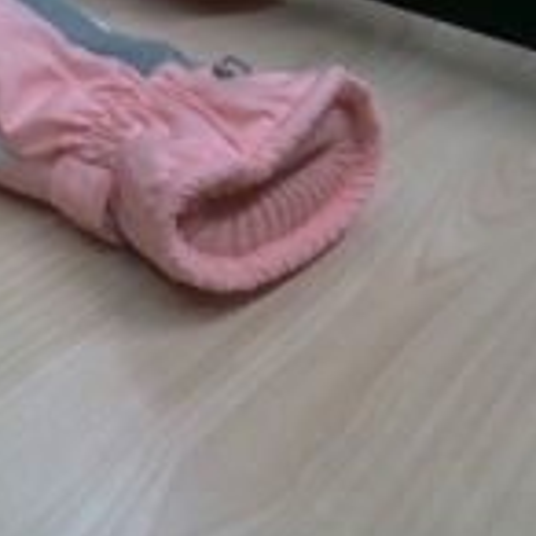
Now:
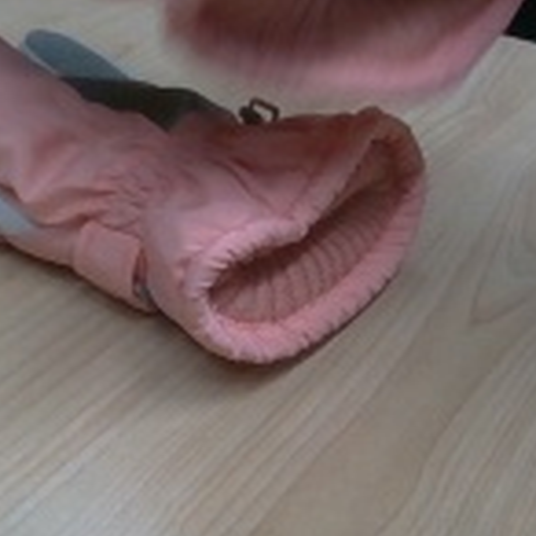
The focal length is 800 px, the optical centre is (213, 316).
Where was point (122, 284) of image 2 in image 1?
[94, 215]
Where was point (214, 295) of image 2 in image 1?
[182, 223]
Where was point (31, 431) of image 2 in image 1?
[0, 342]
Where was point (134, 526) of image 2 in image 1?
[94, 429]
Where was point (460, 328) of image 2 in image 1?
[407, 280]
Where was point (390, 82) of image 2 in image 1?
moved
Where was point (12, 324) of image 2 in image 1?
out of view
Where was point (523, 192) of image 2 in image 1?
[473, 168]
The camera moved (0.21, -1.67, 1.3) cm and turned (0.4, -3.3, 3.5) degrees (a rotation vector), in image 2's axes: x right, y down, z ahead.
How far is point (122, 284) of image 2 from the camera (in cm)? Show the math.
Same point in image 1: (94, 215)
Lens distortion: small
With the camera's turn undone = (94, 215) rotated by (-0.4, 3.3, -3.5) degrees = (135, 227)
Parallax in y = 227 - 284 = -57 px
Pixels from centre = 227 - 316 = -89 px
Depth = (focal length · move down - pixels from centre · move ahead) / parallax = (800 · (-1.67) - (-89) · 1.3) / (-57) = (-1336 - (-115.7)) / (-57) = -1220.3 / (-57) = 21.4 cm
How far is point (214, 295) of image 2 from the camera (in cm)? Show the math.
Same point in image 1: (182, 223)
Lens distortion: small
With the camera's turn undone = (182, 223) rotated by (-0.4, 3.3, -3.5) degrees = (223, 229)
Parallax in y = 229 - 295 = -66 px
Pixels from centre = 229 - 316 = -87 px
Depth = (focal length · move down - pixels from centre · move ahead) / parallax = (800 · (-1.67) - (-87) · 1.3) / (-66) = (-1336 - (-113.1)) / (-66) = -1222.9 / (-66) = 18.5 cm
